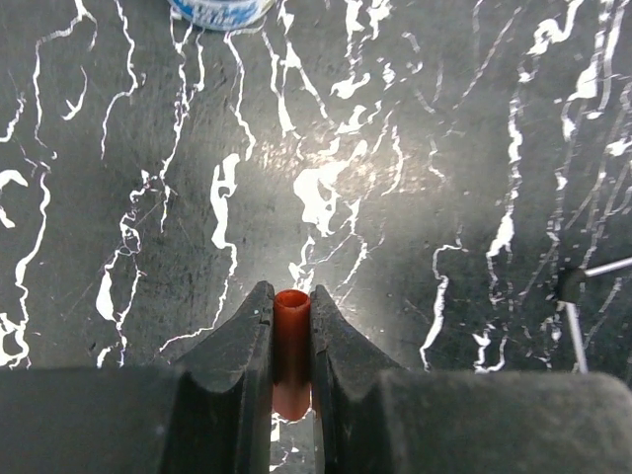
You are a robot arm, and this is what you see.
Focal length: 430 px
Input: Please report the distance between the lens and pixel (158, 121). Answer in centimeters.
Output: 22.1 cm.
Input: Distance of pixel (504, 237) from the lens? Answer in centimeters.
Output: 27.8 cm.
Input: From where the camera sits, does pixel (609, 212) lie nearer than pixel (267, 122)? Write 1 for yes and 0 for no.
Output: 0
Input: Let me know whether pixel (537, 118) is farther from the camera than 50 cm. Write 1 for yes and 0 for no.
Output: 0
